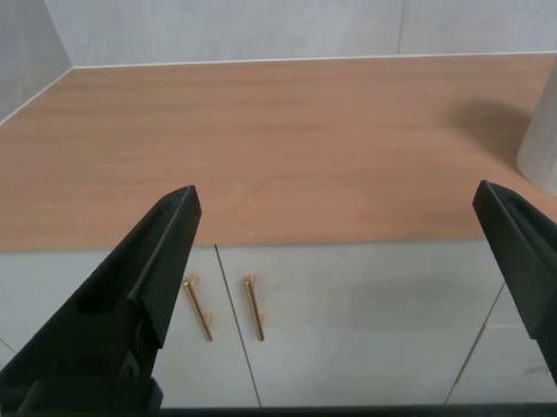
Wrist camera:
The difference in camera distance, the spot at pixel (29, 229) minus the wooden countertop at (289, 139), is -124 mm.
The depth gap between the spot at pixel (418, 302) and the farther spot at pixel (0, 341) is 120 mm.
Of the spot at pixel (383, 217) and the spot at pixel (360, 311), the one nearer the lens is the spot at pixel (383, 217).
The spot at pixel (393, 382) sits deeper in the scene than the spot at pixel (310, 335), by 144 mm.
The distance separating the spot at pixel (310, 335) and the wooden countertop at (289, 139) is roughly 323 mm.
